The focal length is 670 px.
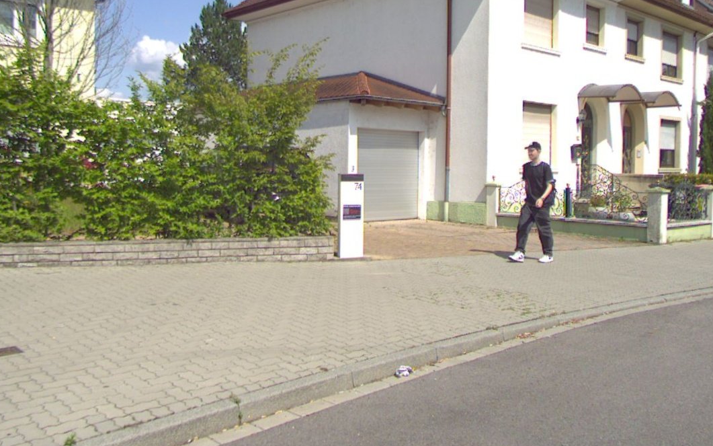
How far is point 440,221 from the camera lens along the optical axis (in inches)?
635

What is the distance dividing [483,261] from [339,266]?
2367 millimetres

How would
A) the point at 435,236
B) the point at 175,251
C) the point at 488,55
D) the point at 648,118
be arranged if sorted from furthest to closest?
the point at 648,118 > the point at 488,55 > the point at 435,236 > the point at 175,251

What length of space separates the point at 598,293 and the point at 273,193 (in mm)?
4362

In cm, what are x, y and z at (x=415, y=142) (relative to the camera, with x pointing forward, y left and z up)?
(1676, -144, 194)

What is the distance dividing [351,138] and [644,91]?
9191 millimetres

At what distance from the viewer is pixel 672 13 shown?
21.9 metres

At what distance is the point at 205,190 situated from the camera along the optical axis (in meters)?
8.75

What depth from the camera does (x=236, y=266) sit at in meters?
8.39

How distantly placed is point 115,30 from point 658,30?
17.0 metres

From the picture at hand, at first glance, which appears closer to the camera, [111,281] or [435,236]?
[111,281]

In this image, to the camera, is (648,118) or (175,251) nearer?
(175,251)

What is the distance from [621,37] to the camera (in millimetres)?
19992

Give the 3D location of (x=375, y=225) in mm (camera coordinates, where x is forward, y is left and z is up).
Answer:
(14559, -385, -31)

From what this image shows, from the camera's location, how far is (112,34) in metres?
12.5

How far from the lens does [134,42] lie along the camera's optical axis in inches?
491

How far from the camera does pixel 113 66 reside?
40.4ft

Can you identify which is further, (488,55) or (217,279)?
(488,55)

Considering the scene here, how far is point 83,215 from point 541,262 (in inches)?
256

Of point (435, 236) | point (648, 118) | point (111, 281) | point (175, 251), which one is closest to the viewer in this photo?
point (111, 281)

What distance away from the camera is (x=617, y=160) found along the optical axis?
20.2 metres

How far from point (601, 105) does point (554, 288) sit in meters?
12.8

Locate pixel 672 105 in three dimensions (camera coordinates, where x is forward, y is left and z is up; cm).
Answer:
(2280, -1034, 374)
